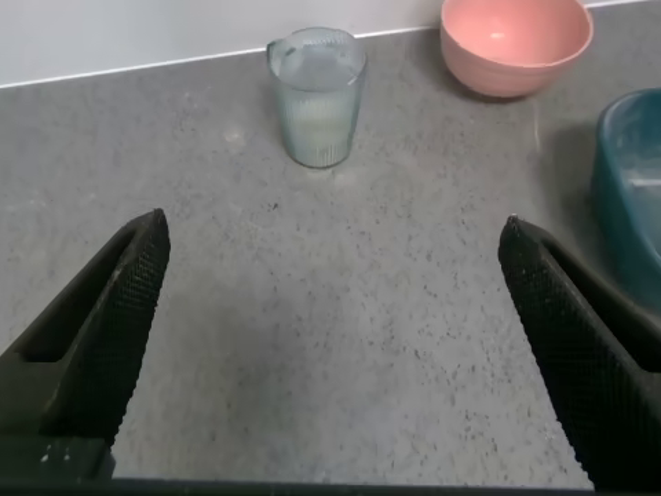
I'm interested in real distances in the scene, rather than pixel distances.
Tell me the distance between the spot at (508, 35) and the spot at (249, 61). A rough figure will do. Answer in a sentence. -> They're about 299 mm apart.
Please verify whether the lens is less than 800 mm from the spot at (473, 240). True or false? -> true
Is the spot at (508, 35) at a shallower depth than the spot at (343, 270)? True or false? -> false
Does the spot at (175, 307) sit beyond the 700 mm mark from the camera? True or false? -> false
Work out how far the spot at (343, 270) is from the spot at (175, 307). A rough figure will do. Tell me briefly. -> Close to 152 mm.
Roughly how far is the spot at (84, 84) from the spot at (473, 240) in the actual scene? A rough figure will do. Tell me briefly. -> ~482 mm
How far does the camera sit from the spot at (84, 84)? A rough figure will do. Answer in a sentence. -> It's roughly 517 mm from the lens.
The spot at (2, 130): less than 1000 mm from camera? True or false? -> true
